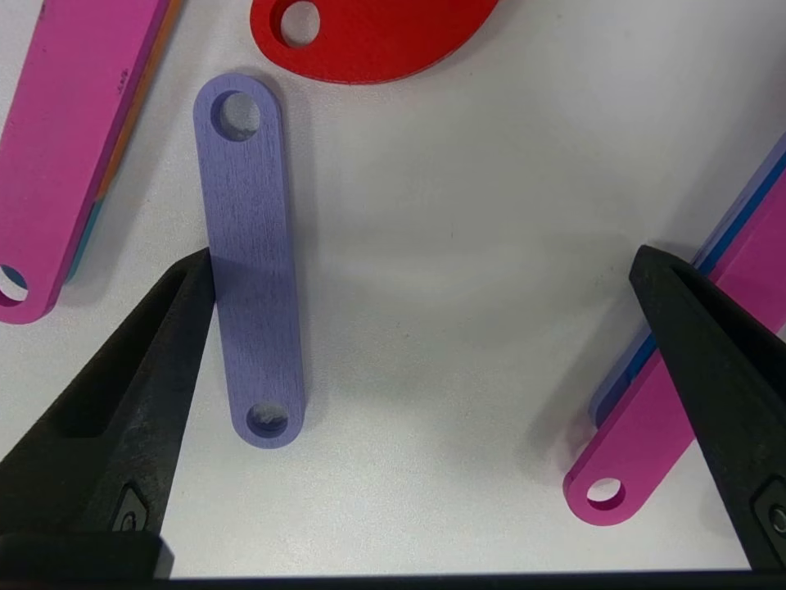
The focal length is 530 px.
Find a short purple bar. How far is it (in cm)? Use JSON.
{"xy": [250, 258], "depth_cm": 11.9}
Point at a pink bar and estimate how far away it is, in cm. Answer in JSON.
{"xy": [61, 151], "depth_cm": 10.8}
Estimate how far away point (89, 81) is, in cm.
10.4
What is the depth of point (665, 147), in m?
0.117
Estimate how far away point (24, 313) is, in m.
0.118
